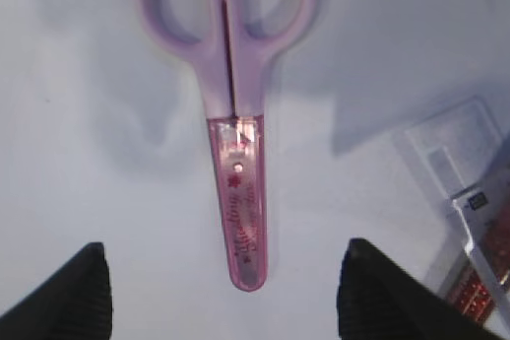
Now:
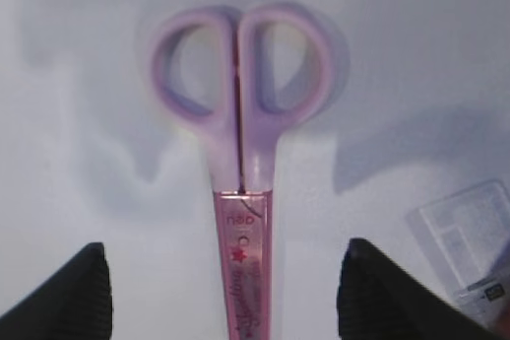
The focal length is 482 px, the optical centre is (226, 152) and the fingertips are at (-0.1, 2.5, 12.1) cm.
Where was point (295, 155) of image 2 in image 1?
[285, 85]
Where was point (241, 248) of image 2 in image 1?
[236, 174]
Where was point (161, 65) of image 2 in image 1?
out of view
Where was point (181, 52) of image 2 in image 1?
out of view
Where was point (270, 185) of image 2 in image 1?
[261, 110]
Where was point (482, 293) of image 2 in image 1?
[466, 202]
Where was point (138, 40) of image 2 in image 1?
out of view
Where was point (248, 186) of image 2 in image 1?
[240, 112]
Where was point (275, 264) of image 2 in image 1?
[269, 189]
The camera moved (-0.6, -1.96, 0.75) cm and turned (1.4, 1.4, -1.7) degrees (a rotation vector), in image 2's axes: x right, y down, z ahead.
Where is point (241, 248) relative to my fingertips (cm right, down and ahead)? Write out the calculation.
Same point in image 1: (236, 174)
Lens distortion: small
With the camera's turn undone = (236, 174) rotated by (-1.4, -1.4, 1.7) degrees = (223, 186)
Parallax in y = 186 - 248 = -62 px
Pixels from centre = 186 - 152 = 34 px
Depth = (focal length · move down - pixels from centre · move ahead) / parallax = (482 · (-1.96) - 34 · 0.75) / (-62) = (-944.72 - 25.5) / (-62) = -970.22 / (-62) = 15.6 cm
Right of the camera = (x - centre x) · depth / focal length = (241 - 226) · 15.6 / 482 = 0.5 cm
Down from the camera = (y - centre y) · depth / focal length = (248 - 152) · 15.6 / 482 = 3.1 cm
From the fingertips = (right, down, depth) - fingertips = (0.5, 3.1, 15.6) - (-0.1, 2.5, 12.1) = (0.6, 0.6, 3.5) cm
Would closing now pinch that exact spot? no
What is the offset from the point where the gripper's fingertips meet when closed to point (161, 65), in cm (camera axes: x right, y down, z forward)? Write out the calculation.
Same point in image 1: out of view, so can't triangulate
Estimated depth ≈ 14.3 cm
Right of the camera = (x - centre x) · depth / focal length = (161 - 226) · 14.3 / 482 = -1.9 cm
Down from the camera = (y - centre y) · depth / focal length = (65 - 152) · 14.3 / 482 = -2.6 cm
From the fingertips = (right, down, depth) - fingertips = (-1.9, -2.6, 14.3) - (-0.1, 2.5, 12.1) = (-1.8, -5.1, 2.2) cm
Would closing now pinch that exact spot? no
